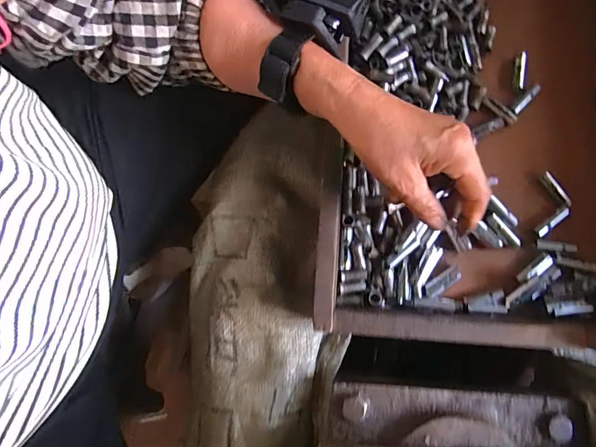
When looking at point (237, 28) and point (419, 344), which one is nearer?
point (237, 28)

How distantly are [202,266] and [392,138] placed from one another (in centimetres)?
24.6

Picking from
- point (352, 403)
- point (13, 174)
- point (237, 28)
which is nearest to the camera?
point (13, 174)

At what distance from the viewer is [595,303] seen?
0.319 meters

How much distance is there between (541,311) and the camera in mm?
331

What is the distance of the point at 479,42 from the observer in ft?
1.235

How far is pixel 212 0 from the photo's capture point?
0.946 ft

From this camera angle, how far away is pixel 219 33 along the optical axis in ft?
0.961

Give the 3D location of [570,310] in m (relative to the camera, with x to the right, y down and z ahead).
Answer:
(0.242, 0.077, 0.321)

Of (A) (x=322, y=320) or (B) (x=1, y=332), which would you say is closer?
(B) (x=1, y=332)

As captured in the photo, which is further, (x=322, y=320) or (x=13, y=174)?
(x=322, y=320)

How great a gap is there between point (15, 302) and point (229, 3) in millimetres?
244

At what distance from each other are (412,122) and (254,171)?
0.632 feet

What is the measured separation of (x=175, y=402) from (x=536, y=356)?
0.635 meters

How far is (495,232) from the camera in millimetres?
351

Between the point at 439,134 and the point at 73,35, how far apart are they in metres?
0.249

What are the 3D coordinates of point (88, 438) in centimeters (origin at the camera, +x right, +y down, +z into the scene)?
(-19.6, 20.5, 41.6)

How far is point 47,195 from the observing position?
27.8 centimetres

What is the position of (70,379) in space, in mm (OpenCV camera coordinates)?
(-175, 122, 341)

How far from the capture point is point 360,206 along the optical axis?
0.369m

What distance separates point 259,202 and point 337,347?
0.161 metres

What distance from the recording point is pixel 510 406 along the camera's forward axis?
12.16 inches

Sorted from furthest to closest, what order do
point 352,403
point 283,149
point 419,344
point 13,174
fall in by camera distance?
point 419,344 > point 283,149 > point 352,403 > point 13,174
